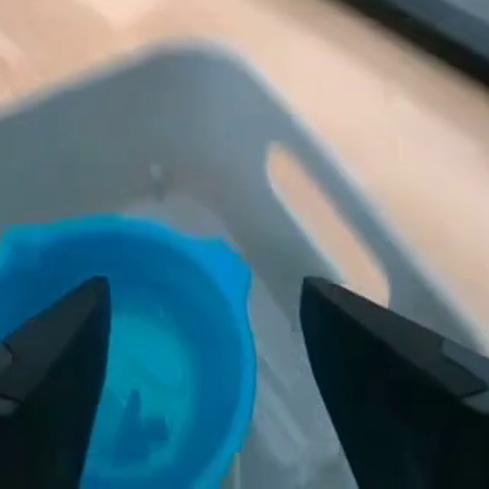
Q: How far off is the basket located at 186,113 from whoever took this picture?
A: Looks like 6.8 inches.
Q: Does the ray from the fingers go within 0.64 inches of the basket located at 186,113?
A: no
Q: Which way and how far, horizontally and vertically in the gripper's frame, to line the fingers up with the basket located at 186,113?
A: Go 0.2 inches left and 1.1 inches up.
